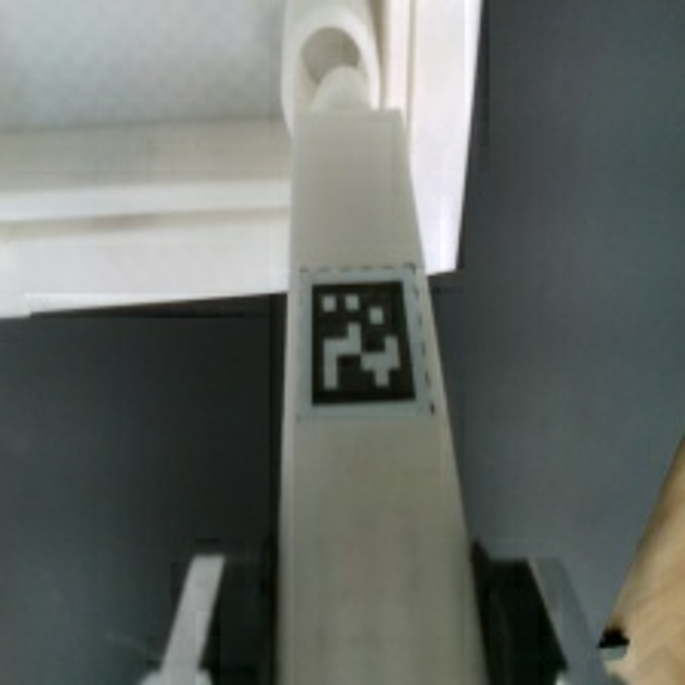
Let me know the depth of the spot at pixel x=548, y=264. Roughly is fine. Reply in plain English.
230 millimetres.
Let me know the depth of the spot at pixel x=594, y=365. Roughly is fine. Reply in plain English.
258 millimetres.
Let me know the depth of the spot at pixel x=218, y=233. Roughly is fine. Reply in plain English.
181 millimetres.
